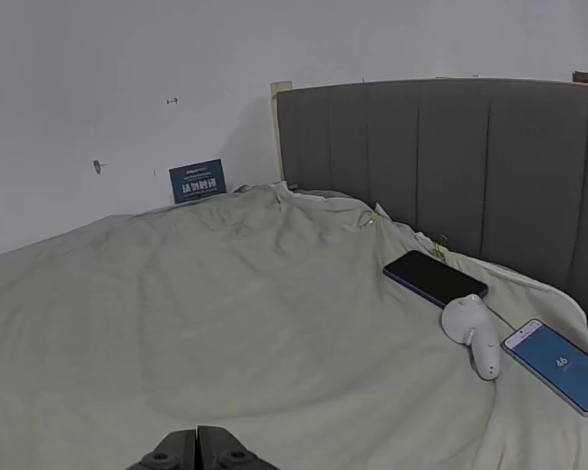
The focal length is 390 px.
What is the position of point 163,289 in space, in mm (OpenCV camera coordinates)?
(-223, 94, 646)

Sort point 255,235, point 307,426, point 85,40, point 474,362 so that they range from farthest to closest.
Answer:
point 85,40, point 255,235, point 474,362, point 307,426

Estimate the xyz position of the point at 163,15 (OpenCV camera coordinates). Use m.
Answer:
(-0.370, -0.695, 1.063)

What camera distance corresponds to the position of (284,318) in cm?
54.3

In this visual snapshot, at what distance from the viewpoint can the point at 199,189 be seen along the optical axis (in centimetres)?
126.7

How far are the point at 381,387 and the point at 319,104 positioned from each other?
29.55 inches

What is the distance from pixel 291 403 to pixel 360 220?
490mm

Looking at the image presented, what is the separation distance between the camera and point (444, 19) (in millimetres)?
1575

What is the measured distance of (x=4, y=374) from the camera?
0.419 m

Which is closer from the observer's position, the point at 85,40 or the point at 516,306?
the point at 516,306

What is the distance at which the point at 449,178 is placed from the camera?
0.639 metres

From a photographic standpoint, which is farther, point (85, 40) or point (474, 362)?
point (85, 40)

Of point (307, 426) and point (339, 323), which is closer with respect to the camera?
point (307, 426)

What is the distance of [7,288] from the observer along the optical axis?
0.679 meters

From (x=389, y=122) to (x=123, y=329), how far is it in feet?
1.999

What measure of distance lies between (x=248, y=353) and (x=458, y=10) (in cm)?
185.7

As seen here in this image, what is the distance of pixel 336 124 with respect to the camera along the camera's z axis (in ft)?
3.029

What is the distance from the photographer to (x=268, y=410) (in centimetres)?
38.9

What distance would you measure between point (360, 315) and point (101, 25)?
1085 mm

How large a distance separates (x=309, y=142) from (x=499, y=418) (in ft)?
2.786

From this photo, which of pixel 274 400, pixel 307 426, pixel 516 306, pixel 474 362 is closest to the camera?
pixel 307 426

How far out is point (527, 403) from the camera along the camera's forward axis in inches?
14.07

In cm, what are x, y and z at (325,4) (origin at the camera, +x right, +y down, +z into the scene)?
(15.0, -83.7, 130.0)
